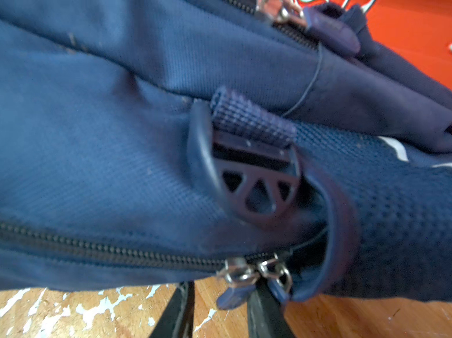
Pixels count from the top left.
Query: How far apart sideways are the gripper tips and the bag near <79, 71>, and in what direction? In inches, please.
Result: left 1.5 in
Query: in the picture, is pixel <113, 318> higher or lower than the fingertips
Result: lower
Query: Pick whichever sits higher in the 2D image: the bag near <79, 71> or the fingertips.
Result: the bag near <79, 71>
